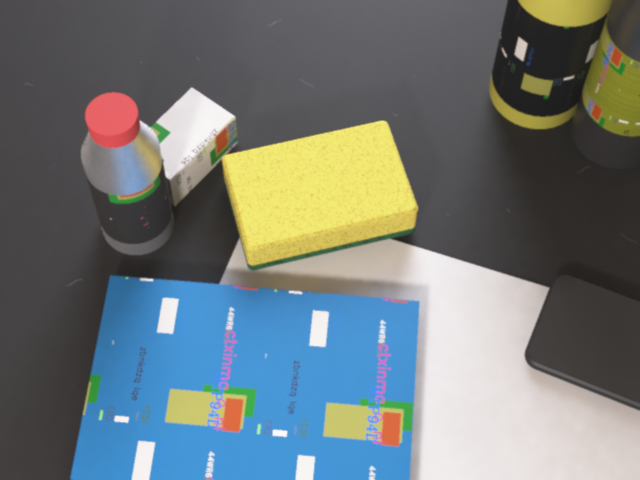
Q: how far away is the box at (193,141) from the camera in this shot
Give it in cm. Just the number.
A: 80.1
Q: dist the sponge at (319,195) to point (618,147)? Give it in cm. Just the number.
A: 20.4
Q: Please estimate how far the bottle at (126,176) lies from point (101,126). Give it in cm. Just the number.
A: 3.8
Q: Determine whether the bottle at (126,176) is positioned at a distance of less than 200 centimetres from the camera. (yes/no)
A: Yes
